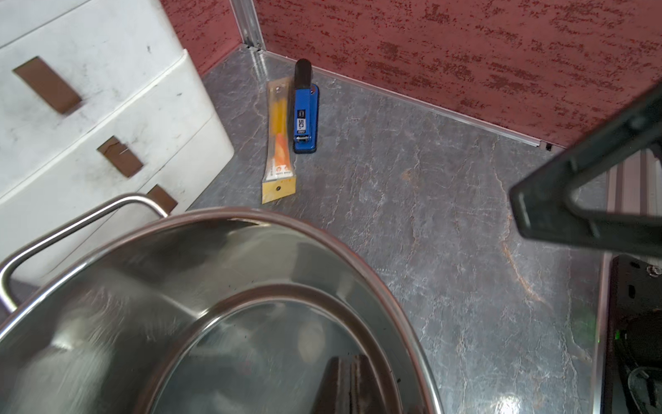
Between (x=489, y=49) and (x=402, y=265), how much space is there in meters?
0.358

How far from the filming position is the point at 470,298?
0.321 m

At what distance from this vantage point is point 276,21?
0.623 m

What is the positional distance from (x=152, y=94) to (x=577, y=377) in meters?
0.525

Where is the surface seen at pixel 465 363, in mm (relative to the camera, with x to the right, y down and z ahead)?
(143, 156, 288)

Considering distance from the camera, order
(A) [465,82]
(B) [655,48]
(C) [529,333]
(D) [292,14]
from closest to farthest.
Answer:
(C) [529,333] < (B) [655,48] < (A) [465,82] < (D) [292,14]

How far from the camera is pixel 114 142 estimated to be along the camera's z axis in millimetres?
299

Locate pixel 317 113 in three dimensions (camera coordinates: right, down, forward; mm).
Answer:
(-21, -151, 495)

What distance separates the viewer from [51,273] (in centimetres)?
30.1

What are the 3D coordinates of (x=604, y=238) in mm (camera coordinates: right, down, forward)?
(68, 7, 65)

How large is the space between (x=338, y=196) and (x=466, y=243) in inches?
7.23

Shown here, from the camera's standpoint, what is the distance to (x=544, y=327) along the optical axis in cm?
29.7

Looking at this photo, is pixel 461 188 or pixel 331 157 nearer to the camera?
pixel 461 188

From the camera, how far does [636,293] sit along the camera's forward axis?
296 mm

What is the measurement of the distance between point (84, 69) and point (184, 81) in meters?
0.096

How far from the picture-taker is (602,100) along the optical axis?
404mm

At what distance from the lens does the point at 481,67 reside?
0.464 m

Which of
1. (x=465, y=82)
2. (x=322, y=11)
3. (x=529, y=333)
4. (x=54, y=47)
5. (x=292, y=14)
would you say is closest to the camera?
(x=54, y=47)

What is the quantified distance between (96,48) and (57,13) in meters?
0.032

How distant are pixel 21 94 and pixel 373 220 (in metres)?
0.348

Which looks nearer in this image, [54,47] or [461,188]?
[54,47]

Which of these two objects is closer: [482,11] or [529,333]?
[529,333]

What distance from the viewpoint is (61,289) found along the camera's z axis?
183 millimetres
